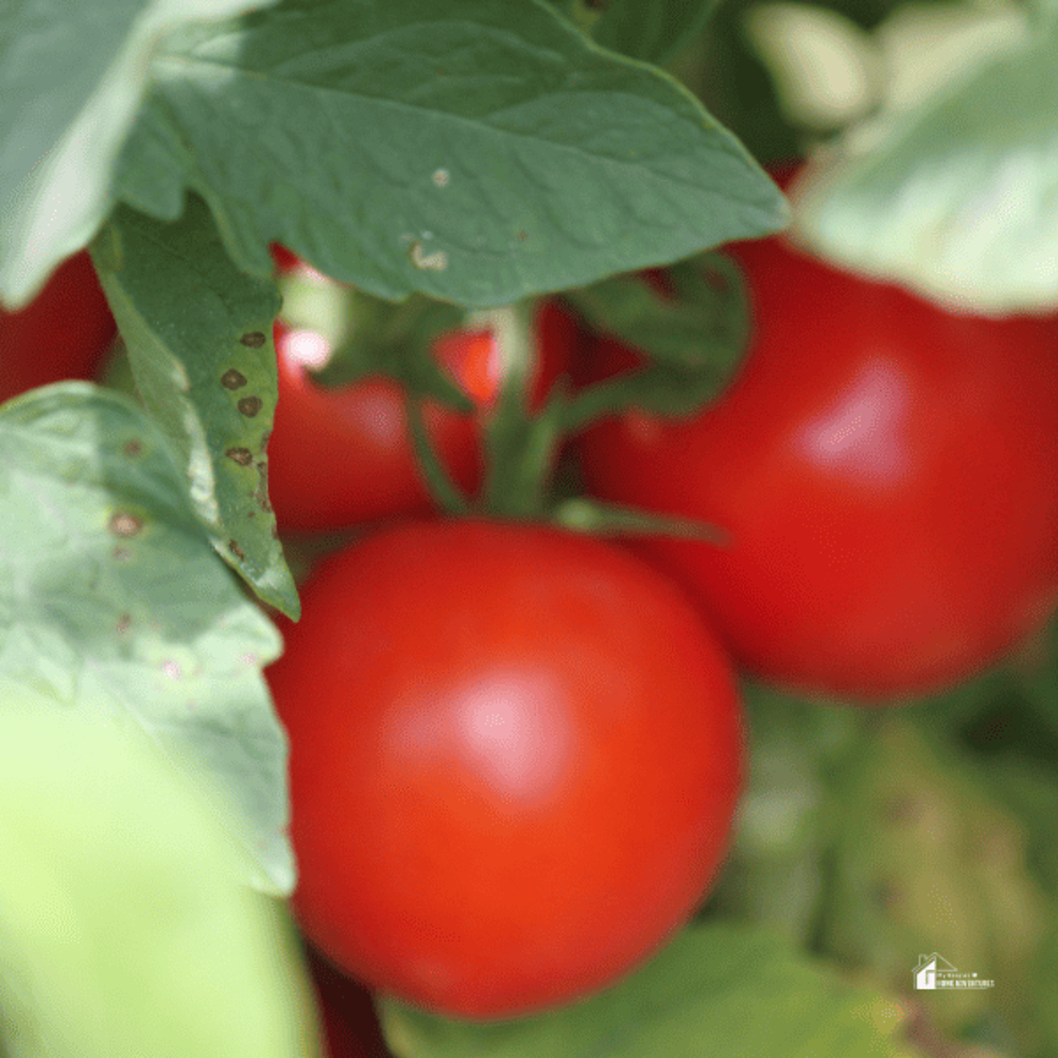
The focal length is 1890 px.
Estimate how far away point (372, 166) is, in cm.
18.4
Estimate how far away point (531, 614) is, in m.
0.24
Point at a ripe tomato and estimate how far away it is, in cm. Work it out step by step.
Pixel: (501, 764)
Edges: (487, 524), (512, 1014)
Span in the image = √((512 − 487)² + (1014 − 524)²) = 491 px
Physical span ≈ 6.3 cm
Depth = focal length × physical span / span in the image = 1890 × 6.3 / 491 = 24.3 cm
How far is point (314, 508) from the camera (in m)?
0.26
